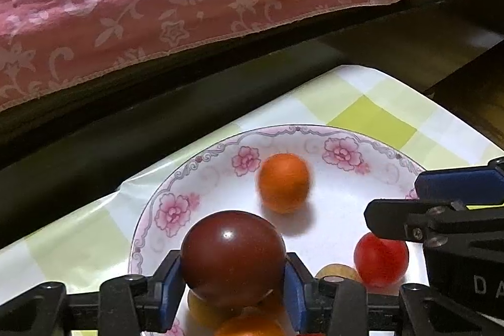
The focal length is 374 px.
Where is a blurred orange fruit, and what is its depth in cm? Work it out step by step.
Location: (283, 182)
Edge pixels: (284, 153), (284, 215)
Size in the image = 215 - 153 = 62 px
Actual size ≈ 3.5 cm
Distance from the camera = focal length · actual size / size in the image = 374 · 3.5 / 62 = 21.1 cm
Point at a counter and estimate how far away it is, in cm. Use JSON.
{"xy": [375, 121], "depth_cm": 27.9}
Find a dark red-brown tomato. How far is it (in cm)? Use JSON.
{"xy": [233, 258], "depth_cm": 12.4}
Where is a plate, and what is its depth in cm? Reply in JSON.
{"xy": [148, 221], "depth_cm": 19.2}
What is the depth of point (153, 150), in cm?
25.3
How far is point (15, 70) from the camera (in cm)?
17.7
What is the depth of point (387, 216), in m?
0.151
